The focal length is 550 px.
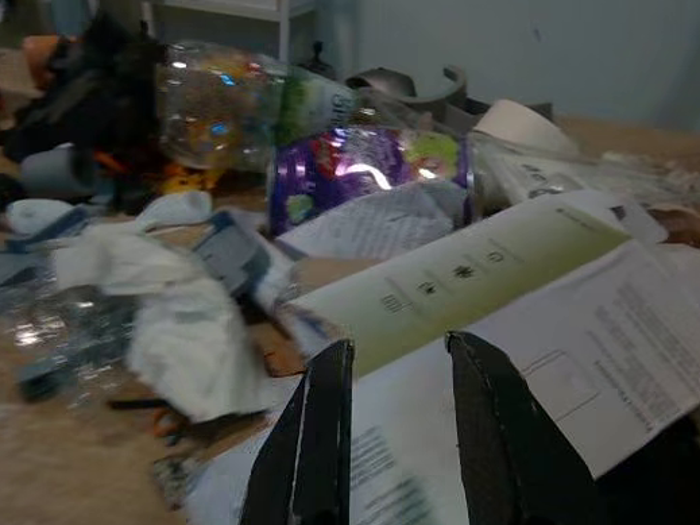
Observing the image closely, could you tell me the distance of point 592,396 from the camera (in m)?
0.163

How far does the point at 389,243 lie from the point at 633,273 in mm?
97

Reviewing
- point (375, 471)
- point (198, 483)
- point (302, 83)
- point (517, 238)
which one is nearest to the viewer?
point (375, 471)

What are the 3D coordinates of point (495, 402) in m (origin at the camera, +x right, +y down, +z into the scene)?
(0.022, 0.021, 0.082)

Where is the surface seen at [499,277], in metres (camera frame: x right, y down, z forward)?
(0.053, 0.005, 0.190)

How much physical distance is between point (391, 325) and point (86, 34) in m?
0.285

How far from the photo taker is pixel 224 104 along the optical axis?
30.4 centimetres

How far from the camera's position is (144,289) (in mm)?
209

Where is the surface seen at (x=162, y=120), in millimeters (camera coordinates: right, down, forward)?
(-105, -79, 309)

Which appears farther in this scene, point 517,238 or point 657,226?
point 657,226

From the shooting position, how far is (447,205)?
0.879ft

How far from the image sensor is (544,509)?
0.211ft

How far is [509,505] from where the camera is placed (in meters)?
0.068

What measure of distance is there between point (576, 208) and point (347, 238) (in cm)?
9.8

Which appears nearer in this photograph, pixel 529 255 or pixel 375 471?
pixel 375 471

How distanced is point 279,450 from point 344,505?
13mm

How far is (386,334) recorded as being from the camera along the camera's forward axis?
0.553 feet

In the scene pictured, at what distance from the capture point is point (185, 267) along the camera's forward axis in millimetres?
225

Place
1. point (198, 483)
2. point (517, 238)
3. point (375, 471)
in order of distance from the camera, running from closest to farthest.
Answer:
1. point (375, 471)
2. point (198, 483)
3. point (517, 238)

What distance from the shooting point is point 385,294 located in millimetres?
180

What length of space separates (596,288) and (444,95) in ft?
1.036

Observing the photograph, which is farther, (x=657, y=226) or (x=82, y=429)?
(x=657, y=226)

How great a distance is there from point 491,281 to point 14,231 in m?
0.265
